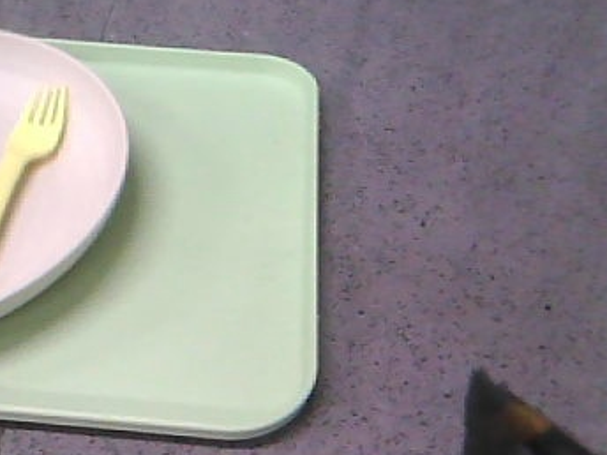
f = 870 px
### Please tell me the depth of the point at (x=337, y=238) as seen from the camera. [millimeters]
415 mm

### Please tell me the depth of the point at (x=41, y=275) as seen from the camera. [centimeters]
34.3 cm

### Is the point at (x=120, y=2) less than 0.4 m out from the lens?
no

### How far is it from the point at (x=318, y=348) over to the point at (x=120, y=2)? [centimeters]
31.2 cm

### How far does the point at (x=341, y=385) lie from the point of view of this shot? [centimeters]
35.1 cm

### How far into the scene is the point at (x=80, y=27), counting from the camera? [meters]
0.542 m

